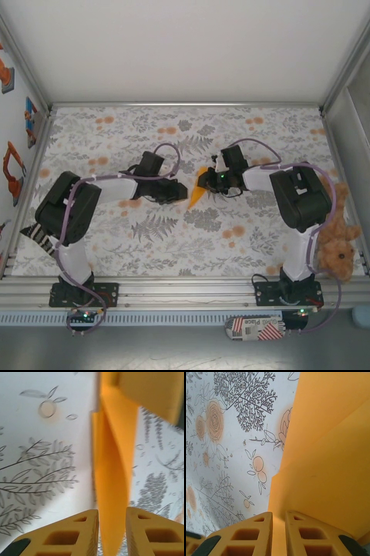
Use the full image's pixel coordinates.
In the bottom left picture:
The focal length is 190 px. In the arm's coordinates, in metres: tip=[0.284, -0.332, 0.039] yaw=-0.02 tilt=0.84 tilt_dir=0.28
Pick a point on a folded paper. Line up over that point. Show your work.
Folded paper: at (113, 460)
Where the gripper would land: (75, 498)
Error right in the picture ≈ 0.029 m
Error up in the picture ≈ 0.018 m
Picture right, in the arm's axes = (cos(yaw), sin(yaw)) = (cos(-0.02), sin(-0.02)) = (1.000, -0.020)
Picture up, in the arm's axes = (-sin(yaw), cos(yaw)) = (0.020, 1.000)
Move = error right × picture right + error up × picture up = 0.029 × (1.000, -0.020) + 0.018 × (0.020, 1.000) = (0.029, 0.017) m
Target = tip + move = (0.284, -0.332) + (0.029, 0.017) = (0.313, -0.315) m
Distance to move = √(0.029² + 0.017²) = 0.034 m
Lined up already (within 0.02 m)? 0.034 ≥ 0.02, so no
